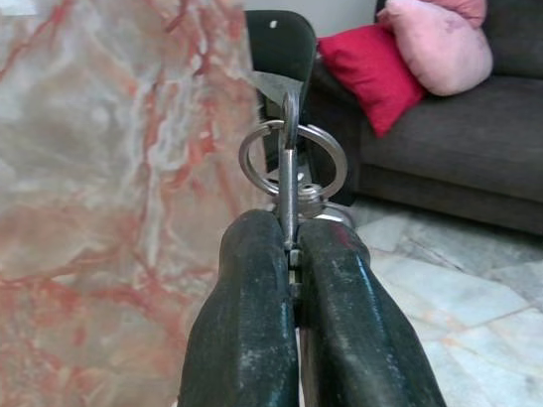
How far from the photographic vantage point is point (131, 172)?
0.522 m

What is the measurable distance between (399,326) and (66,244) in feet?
1.522

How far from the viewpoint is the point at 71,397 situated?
48.4 cm

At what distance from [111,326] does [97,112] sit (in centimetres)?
27.9

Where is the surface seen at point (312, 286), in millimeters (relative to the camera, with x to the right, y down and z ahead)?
(7, 15, 71)

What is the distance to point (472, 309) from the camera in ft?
3.605

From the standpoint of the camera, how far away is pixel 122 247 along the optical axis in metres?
0.525

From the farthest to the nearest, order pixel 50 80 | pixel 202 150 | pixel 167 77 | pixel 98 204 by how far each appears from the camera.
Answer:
pixel 202 150 > pixel 167 77 > pixel 98 204 > pixel 50 80

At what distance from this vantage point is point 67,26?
0.417m

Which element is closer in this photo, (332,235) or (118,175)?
(332,235)

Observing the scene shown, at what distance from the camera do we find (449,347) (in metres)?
1.005

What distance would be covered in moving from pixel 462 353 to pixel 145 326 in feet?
2.607

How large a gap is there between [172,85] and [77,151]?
7.17 inches

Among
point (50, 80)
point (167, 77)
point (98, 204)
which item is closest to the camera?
point (50, 80)

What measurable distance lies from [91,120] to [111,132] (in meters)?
0.031

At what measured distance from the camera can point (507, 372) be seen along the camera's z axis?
940 millimetres

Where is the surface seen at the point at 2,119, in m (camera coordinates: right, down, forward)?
(-0.254, -0.079, 0.369)

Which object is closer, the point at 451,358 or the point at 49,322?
the point at 49,322

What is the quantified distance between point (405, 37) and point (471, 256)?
70.4 centimetres

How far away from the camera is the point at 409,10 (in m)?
1.173

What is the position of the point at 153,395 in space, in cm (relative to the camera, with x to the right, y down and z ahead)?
(-18.9, 30.7, 62.5)

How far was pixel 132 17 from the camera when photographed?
491 mm

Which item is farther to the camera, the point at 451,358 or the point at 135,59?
the point at 451,358
